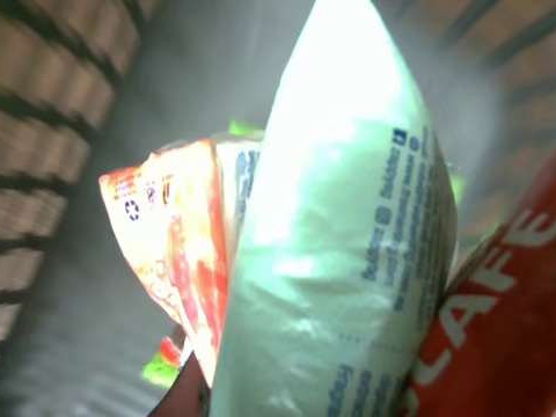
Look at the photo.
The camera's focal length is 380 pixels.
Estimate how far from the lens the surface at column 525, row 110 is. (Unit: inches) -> roughly 9.6 in
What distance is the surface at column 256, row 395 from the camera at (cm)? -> roughly 6.5 cm
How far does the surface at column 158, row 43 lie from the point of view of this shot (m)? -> roughly 0.240 m
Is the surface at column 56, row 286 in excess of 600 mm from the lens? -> no
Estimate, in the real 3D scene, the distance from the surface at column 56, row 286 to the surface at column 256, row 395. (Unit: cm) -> roughly 24.8 cm
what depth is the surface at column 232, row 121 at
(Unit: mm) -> roughly 247 mm
